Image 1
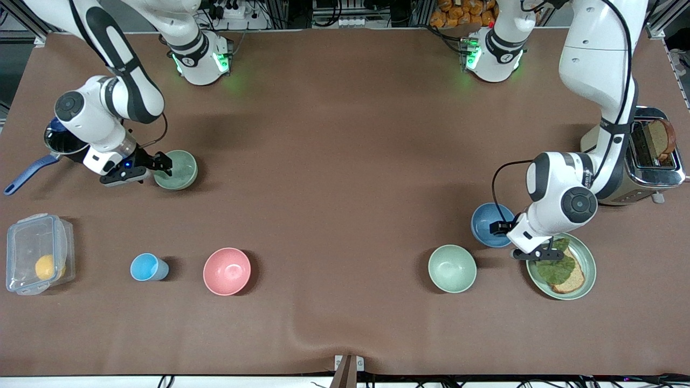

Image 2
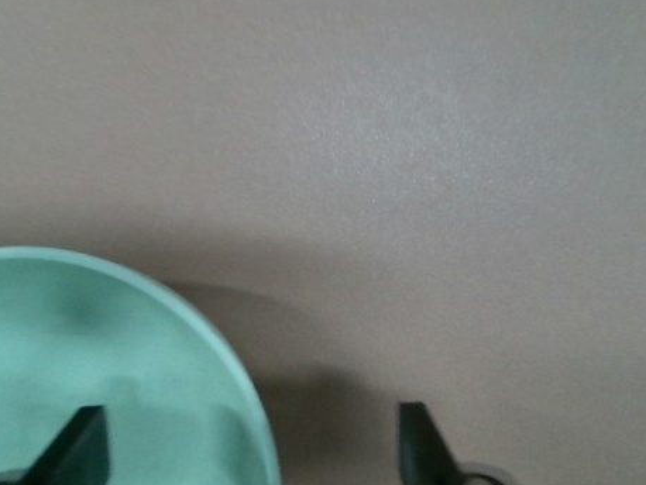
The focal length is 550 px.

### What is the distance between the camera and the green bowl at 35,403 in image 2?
Approx. 18.8cm

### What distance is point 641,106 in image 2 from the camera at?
Approx. 19.3cm

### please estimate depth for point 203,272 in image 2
Approx. 19.0cm

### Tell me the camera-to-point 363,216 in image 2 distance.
Approx. 19.1cm

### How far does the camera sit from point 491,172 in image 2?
Approx. 19.2cm

